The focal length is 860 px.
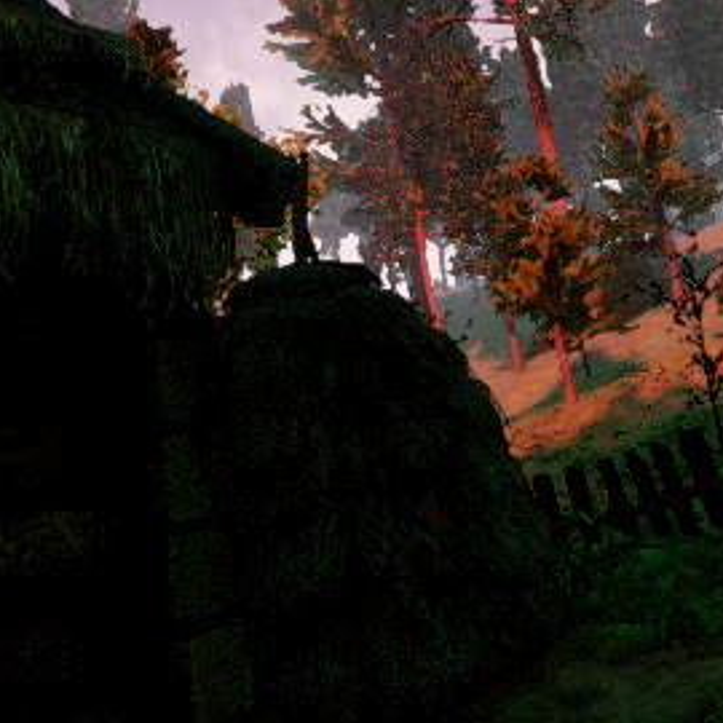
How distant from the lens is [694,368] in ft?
120

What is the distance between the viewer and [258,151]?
3.37 meters

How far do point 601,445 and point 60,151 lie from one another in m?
29.8

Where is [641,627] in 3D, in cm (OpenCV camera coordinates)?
(182, 170, 571)

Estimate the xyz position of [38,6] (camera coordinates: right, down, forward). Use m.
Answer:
(-1.71, -1.89, 4.40)

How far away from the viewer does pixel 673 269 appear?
56945mm

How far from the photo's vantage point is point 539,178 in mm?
38017

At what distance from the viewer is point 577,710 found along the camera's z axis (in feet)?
15.2

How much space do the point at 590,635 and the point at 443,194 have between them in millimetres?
62387

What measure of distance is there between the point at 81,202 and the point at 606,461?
8.54 meters

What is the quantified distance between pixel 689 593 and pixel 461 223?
5832 centimetres

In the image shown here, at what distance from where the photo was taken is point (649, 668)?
15.9 ft

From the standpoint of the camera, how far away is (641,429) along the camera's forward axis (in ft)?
95.6

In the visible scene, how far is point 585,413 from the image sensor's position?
36079 mm

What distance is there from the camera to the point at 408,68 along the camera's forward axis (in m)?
68.3

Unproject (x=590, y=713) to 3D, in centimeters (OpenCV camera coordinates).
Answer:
(118, 179, 455)
